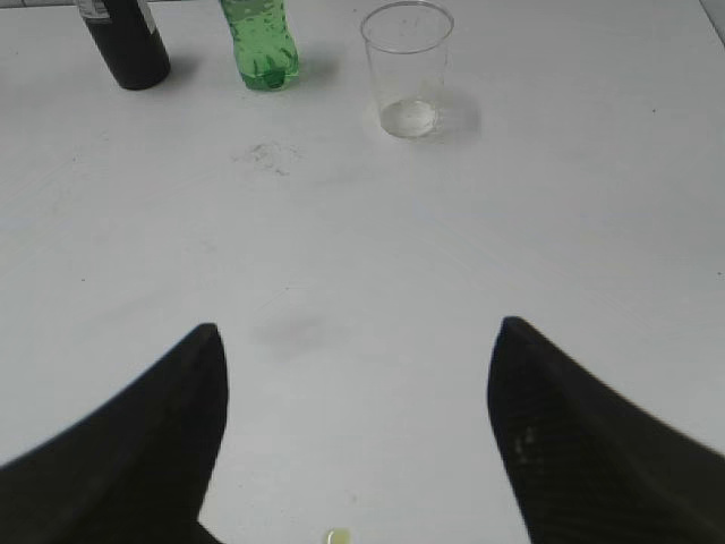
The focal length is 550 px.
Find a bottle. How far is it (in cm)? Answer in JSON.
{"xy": [121, 25], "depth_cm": 51.5}
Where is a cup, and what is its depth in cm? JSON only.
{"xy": [406, 33], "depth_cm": 47.2}
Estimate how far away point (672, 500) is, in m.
0.061
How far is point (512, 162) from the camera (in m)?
0.463
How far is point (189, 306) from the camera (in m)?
0.401
